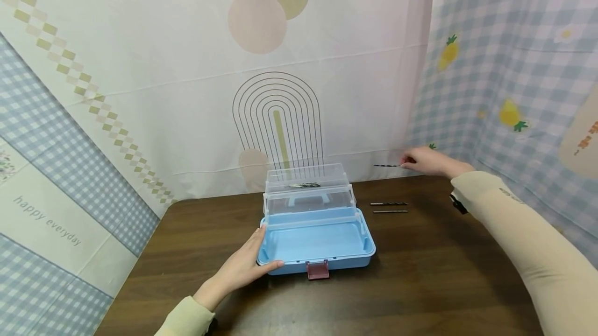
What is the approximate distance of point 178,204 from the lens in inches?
31.31

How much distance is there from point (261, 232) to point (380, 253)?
0.307 metres

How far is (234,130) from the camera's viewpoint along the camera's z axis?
0.650 meters

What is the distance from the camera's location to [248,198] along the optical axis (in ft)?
2.559

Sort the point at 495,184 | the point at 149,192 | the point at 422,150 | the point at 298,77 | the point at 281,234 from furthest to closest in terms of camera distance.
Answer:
the point at 149,192
the point at 281,234
the point at 298,77
the point at 422,150
the point at 495,184

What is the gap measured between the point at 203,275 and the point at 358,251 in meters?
0.395

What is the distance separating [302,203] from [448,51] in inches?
23.15

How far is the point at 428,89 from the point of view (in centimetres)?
59.6

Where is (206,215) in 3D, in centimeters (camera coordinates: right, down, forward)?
(-29.5, 16.9, 72.7)

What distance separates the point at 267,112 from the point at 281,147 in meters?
0.128

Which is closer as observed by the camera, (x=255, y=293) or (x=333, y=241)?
(x=255, y=293)

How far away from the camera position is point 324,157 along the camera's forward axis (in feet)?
2.391

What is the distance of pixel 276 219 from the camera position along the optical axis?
2.020 feet

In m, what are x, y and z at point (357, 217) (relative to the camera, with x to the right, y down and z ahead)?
(0.152, 0.137, 0.561)

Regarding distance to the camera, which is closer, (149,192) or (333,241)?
(333,241)

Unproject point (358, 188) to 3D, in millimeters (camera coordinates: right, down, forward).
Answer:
(207, 75, 757)

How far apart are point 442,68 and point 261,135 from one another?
51.2 centimetres

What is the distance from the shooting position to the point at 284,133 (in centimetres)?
67.1

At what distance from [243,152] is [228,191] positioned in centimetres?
18.8

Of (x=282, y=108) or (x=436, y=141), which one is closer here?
(x=282, y=108)

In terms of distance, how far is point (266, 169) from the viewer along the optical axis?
2.419 ft

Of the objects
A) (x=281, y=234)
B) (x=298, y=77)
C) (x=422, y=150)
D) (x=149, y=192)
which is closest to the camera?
(x=422, y=150)

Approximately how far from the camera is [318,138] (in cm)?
68.7
